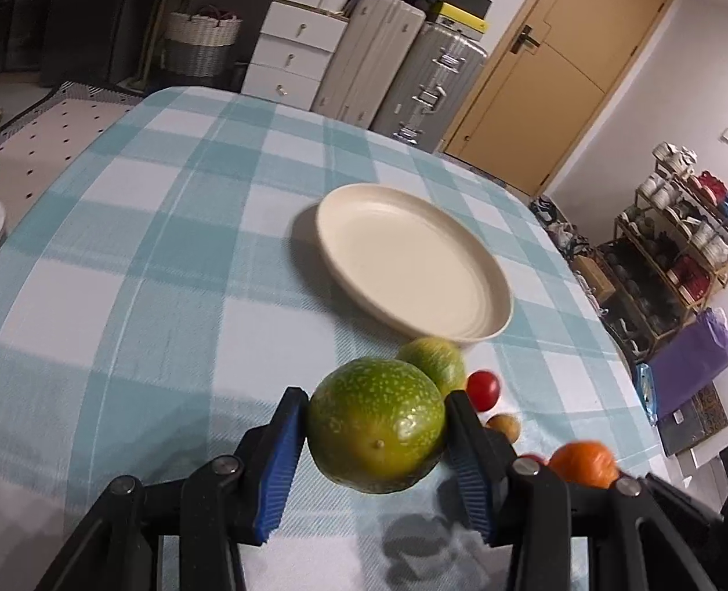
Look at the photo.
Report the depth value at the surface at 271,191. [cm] Looks like 32.8cm.
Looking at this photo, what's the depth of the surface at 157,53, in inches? It's 47.7in away.
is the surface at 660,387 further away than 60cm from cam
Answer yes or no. yes
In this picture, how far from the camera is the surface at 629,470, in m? Maybe 0.263m.
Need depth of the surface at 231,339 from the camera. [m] Somewhere near 0.208m.
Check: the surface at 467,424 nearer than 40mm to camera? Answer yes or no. no
